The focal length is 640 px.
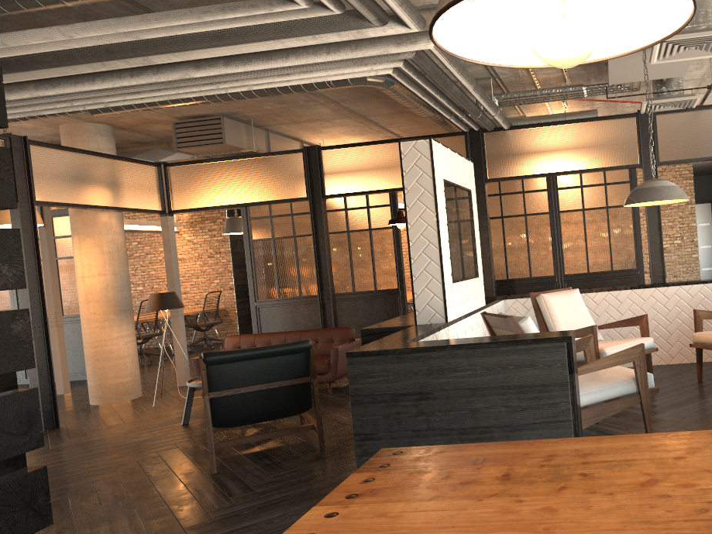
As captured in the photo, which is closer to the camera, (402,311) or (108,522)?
(108,522)

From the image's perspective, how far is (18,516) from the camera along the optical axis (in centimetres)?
355

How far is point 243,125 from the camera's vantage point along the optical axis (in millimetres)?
8226

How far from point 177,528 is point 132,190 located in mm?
5447

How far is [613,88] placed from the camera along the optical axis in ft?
20.5

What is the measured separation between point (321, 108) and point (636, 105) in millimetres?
3973

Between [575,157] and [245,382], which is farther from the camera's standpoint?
[575,157]

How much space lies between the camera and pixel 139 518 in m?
3.98

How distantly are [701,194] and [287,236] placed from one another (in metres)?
9.05

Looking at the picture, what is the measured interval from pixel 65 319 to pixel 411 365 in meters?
8.57

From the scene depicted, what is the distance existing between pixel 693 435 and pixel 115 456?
16.5ft

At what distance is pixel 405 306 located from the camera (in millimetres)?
8881

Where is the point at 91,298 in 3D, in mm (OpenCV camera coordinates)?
(-2762, 353, 8221)

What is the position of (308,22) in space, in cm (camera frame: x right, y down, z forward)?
(-26, -147, 414)

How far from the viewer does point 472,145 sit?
743 centimetres

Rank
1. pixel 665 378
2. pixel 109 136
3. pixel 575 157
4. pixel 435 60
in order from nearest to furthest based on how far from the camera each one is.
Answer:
1. pixel 665 378
2. pixel 435 60
3. pixel 575 157
4. pixel 109 136

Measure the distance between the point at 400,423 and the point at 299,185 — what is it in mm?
5240

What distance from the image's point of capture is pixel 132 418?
713 cm

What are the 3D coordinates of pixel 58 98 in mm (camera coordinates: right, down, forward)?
(-2108, -1248, 5669)

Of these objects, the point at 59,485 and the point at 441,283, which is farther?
the point at 59,485

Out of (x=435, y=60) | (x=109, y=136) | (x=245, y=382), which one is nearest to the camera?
(x=245, y=382)

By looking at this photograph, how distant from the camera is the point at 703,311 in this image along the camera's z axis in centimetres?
506

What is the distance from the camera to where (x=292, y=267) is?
950 cm
